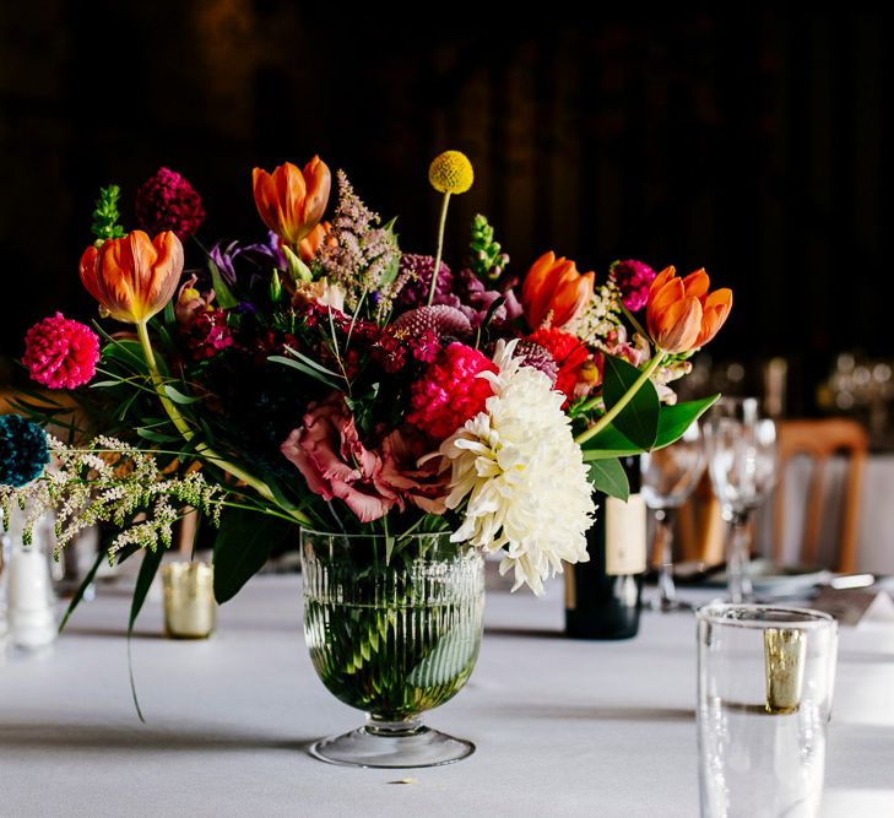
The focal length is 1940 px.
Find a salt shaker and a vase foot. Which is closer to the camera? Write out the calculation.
Salt shaker: pixel (31, 586), depth ≈ 192.1 cm
Vase foot: pixel (391, 748), depth ≈ 155.9 cm
Comparison: 155.9 < 192.1
Closer: vase foot
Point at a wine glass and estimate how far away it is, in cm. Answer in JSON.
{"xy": [741, 476], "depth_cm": 225.1}
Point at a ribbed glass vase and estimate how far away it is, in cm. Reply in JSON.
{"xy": [393, 638], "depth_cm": 152.5}
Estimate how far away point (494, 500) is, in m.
1.422
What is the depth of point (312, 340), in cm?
147.4
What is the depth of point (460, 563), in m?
1.550
